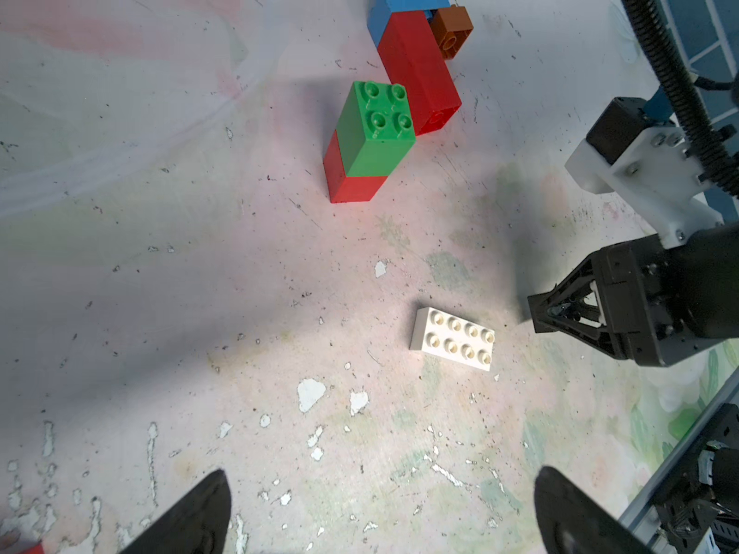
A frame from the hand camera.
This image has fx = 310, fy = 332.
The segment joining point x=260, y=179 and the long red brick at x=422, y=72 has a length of 0.145 m.
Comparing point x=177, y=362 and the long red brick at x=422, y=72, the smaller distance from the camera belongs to point x=177, y=362.
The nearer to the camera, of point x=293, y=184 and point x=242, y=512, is point x=242, y=512.
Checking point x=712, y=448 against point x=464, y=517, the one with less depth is point x=464, y=517.
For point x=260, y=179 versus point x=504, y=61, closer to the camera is point x=260, y=179.
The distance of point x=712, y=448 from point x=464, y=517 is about 0.336 m.
